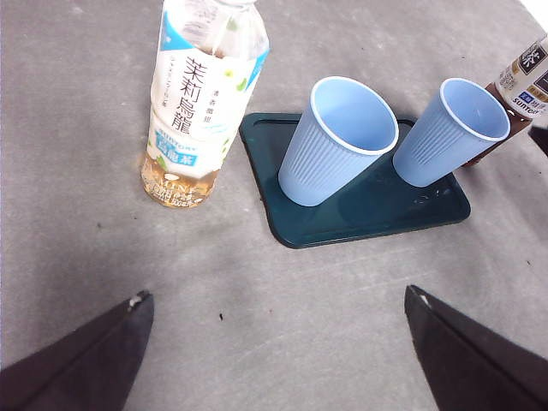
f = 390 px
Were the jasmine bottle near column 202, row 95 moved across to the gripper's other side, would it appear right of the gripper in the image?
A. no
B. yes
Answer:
B
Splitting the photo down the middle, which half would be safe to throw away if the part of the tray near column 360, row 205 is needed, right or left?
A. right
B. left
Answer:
B
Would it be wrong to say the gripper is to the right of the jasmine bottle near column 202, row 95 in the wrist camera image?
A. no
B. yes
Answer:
A
